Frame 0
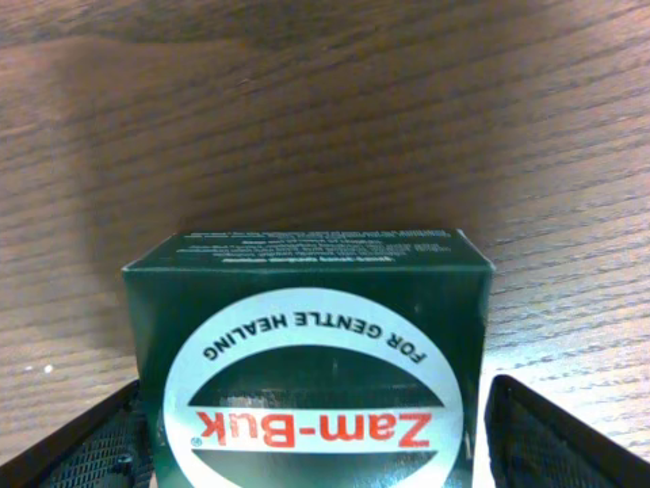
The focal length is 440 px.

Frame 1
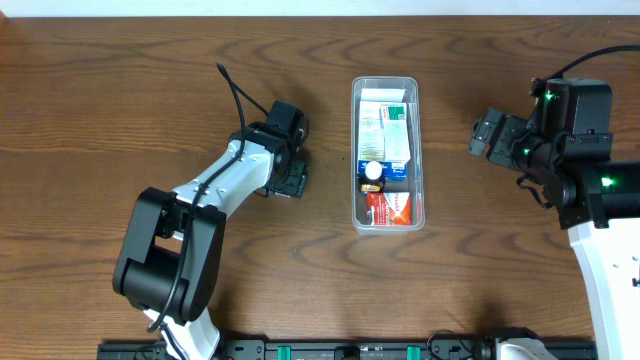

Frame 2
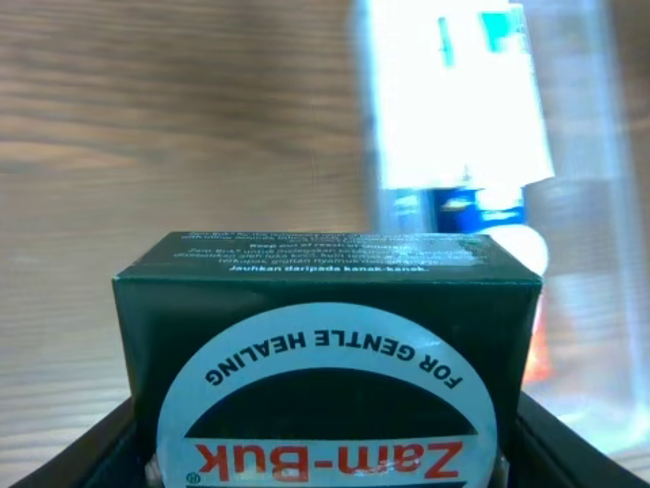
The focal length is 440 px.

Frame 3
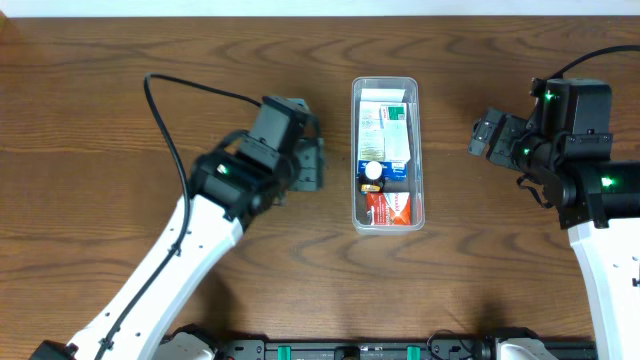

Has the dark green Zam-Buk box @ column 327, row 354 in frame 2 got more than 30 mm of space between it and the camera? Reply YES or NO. YES
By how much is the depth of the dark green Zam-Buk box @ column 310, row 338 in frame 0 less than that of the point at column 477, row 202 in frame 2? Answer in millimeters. 226 mm
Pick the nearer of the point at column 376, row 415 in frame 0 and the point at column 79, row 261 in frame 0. the point at column 376, row 415 in frame 0
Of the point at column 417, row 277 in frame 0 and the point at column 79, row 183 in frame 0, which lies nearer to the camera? the point at column 417, row 277 in frame 0
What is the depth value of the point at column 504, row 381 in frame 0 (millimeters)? 86 mm
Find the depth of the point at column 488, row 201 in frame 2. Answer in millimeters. 304 mm
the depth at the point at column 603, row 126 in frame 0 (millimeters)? 90 mm
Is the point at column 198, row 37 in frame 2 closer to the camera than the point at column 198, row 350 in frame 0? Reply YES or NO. NO
